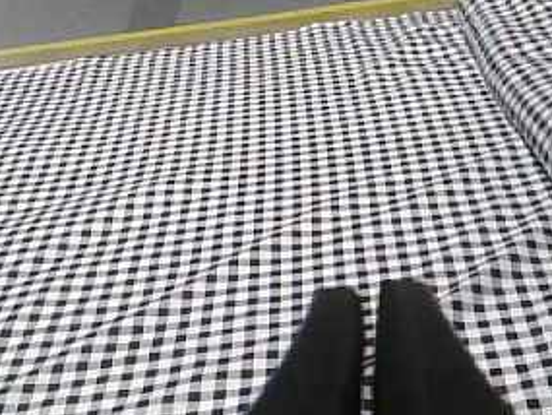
Comparing the spot at pixel (301, 142) and the spot at pixel (51, 18), the more distant object is the spot at pixel (51, 18).
distance from the spot at pixel (51, 18) to the spot at pixel (483, 78) is roughly 254.5 cm
In the real scene, the spot at pixel (494, 154) and the spot at pixel (454, 161) are separated by 4.7 cm, point to point.
The spot at pixel (483, 78) is at a depth of 123.2 cm.
The depth of the spot at pixel (494, 154) is 105.7 cm.
The spot at pixel (454, 161) sits 106.1 cm from the camera.
The distance from the camera to the spot at pixel (2, 295) comes out to 99.2 cm.
A string stretched from the spot at pixel (2, 295) to the spot at pixel (301, 142) would measure 38.1 cm.
